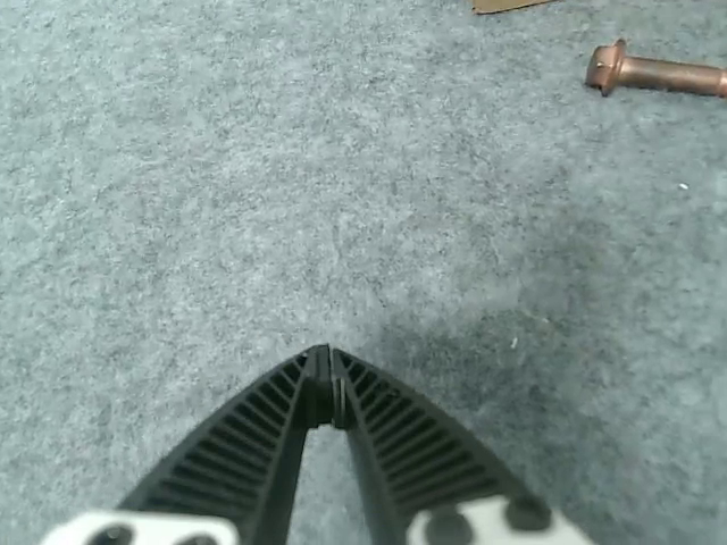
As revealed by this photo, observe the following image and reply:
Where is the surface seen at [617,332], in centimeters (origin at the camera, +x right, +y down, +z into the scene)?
(7.1, 1.7, 14.1)

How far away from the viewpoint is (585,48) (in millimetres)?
164

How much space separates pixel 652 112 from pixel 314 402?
0.438 feet

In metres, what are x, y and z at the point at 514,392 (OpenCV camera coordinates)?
(0.042, 0.032, 0.136)

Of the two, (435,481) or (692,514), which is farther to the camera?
(692,514)

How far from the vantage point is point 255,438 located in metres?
0.097

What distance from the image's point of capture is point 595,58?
157mm

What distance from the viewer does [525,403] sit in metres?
0.136

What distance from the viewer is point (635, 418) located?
136mm

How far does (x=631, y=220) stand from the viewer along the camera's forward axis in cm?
15.0

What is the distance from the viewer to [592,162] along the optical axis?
15.5cm

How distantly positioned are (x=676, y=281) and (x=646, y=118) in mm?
51

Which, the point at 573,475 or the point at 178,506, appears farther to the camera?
the point at 573,475

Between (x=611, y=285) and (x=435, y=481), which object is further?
(x=611, y=285)

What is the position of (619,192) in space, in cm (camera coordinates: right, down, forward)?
(7.8, -2.3, 15.2)

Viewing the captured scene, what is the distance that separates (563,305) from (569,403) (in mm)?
25

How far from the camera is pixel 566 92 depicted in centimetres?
16.1

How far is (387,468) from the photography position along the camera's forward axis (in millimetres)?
87

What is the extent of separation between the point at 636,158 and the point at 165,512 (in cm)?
15.3

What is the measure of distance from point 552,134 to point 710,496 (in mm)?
107

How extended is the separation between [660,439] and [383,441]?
86mm
